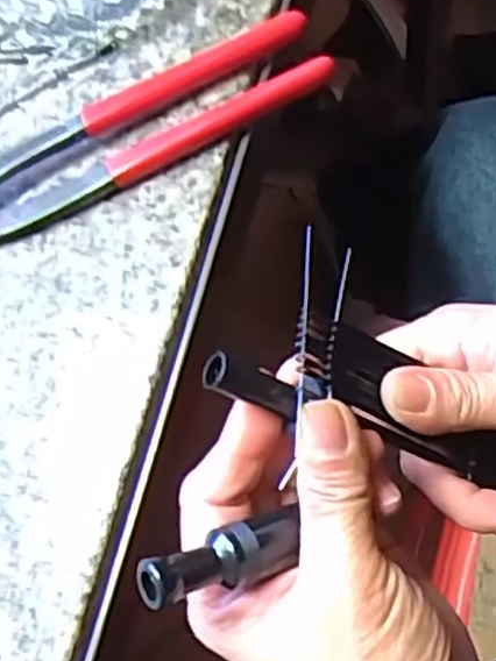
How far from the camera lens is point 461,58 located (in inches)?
50.50

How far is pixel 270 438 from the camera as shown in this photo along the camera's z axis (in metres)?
0.22

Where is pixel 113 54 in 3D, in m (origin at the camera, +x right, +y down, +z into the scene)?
(-0.057, -0.122, 0.386)

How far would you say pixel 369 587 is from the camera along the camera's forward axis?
0.630 ft

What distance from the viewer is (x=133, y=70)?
38.0 centimetres

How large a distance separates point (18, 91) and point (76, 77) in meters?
0.03

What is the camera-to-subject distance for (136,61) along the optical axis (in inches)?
15.05

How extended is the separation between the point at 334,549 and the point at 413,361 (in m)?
0.08

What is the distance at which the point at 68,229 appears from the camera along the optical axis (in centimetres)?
35.6

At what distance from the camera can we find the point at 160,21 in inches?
15.20

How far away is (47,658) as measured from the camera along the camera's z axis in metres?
0.29

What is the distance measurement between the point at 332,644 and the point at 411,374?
3.37 inches

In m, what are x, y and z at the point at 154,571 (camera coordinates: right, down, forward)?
(-0.024, 0.063, 0.197)

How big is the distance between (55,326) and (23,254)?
37mm

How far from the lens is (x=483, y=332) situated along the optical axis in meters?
0.24

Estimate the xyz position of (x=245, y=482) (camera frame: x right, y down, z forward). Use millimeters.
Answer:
(0, 45, 220)
